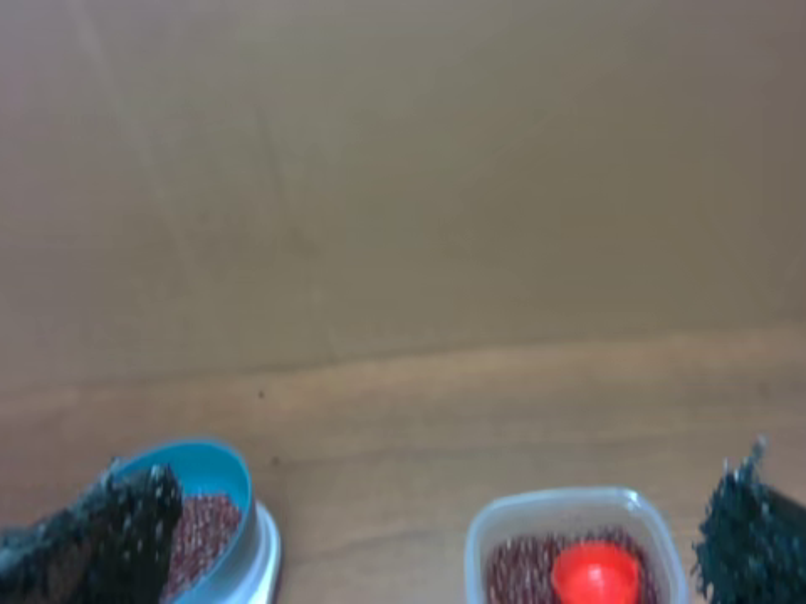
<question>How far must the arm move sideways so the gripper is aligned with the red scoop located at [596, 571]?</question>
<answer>right by 0.116 m</answer>
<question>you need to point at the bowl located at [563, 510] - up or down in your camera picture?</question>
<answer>down</answer>
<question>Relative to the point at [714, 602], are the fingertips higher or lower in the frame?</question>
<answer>higher</answer>
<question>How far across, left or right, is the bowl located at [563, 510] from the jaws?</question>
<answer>right by 0.096 m</answer>
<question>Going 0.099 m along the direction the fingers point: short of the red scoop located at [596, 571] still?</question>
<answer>yes</answer>
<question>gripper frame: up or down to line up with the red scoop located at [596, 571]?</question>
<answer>down</answer>
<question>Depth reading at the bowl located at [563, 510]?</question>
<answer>0.463 m</answer>
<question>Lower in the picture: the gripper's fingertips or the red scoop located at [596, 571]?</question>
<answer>the red scoop located at [596, 571]</answer>
